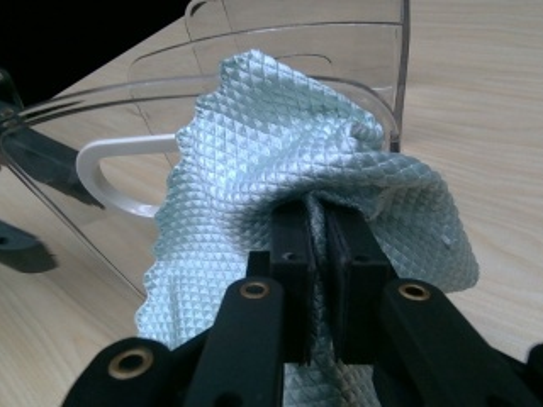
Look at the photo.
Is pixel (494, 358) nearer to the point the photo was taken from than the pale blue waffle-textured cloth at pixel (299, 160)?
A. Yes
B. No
A.
